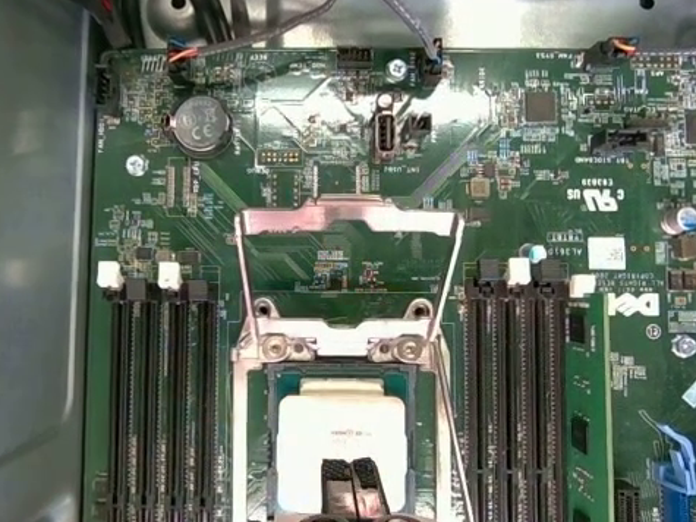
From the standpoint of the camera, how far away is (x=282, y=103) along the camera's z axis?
0.685 ft

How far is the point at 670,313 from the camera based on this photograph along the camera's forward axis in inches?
8.38

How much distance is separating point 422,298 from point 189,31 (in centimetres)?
13.7

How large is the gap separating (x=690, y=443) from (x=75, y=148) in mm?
238

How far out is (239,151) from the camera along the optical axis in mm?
207

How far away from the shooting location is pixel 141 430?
198mm

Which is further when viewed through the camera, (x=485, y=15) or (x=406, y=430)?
(x=485, y=15)

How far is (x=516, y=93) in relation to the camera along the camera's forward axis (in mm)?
214

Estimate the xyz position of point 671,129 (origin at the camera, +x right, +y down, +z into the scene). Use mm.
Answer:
(117, -48, 216)

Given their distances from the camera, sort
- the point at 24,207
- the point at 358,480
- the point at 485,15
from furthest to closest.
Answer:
1. the point at 485,15
2. the point at 24,207
3. the point at 358,480

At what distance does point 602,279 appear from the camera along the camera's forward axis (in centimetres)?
21.2

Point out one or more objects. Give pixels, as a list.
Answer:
- cpu cover (345, 222)

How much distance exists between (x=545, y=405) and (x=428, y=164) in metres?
0.093

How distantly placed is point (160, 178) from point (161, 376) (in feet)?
0.231

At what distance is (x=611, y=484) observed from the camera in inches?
6.96

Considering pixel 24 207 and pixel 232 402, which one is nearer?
pixel 24 207

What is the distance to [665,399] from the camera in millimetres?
211

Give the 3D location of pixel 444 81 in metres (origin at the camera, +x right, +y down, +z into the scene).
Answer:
(0.035, -0.065, 0.212)
